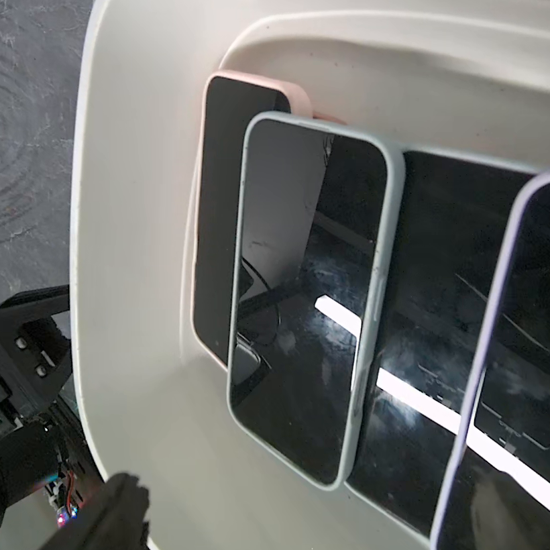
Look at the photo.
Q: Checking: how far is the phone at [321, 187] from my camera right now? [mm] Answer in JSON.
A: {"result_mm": 176}
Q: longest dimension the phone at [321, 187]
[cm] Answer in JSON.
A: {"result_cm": 14.8}
